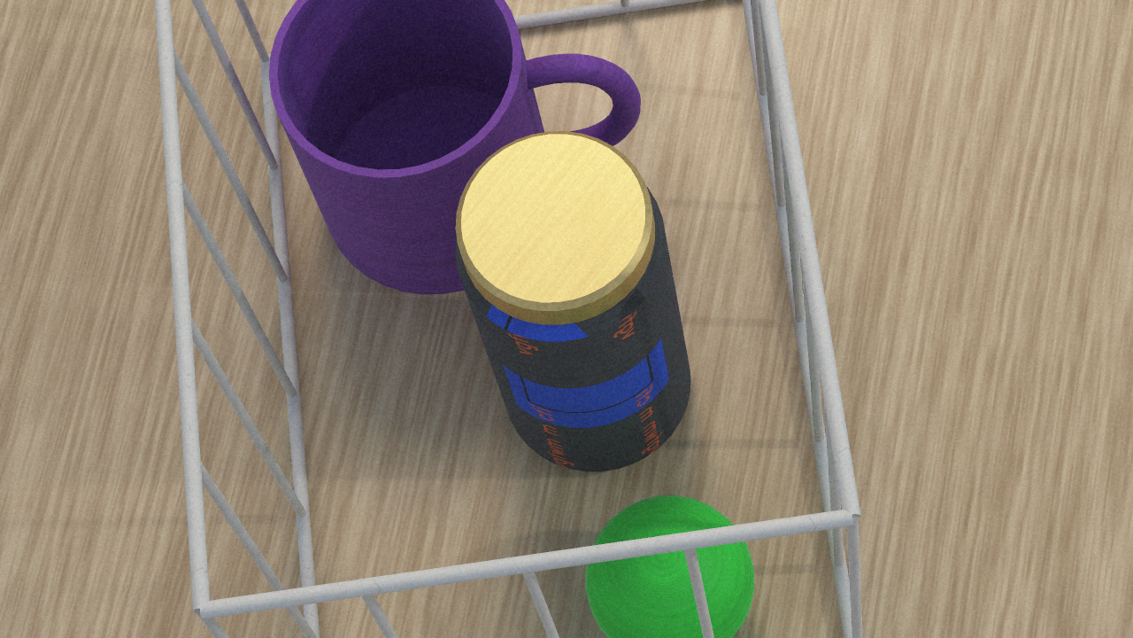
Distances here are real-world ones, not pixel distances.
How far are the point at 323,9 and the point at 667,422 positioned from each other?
18.7cm

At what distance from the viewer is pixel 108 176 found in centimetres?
105.9

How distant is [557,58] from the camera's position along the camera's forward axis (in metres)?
0.960

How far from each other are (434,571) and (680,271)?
26.2 centimetres

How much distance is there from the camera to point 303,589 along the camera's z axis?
2.582 ft

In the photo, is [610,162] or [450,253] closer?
[610,162]

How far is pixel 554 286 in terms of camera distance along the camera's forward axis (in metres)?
0.861

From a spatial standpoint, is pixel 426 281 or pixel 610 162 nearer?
pixel 610 162

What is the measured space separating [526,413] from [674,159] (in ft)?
0.443

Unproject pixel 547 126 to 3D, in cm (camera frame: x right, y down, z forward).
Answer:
(-0.7, -7.2, 104.7)

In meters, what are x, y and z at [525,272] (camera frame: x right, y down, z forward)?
(-0.013, -0.014, 0.864)

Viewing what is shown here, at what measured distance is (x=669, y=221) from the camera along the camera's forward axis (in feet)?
3.368

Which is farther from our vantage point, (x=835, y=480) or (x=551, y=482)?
(x=551, y=482)

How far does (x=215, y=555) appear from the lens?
995mm

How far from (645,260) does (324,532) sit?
0.191 metres

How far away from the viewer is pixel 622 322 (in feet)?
2.882

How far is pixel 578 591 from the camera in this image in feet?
3.201

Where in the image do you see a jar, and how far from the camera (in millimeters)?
(574, 299), 859 millimeters
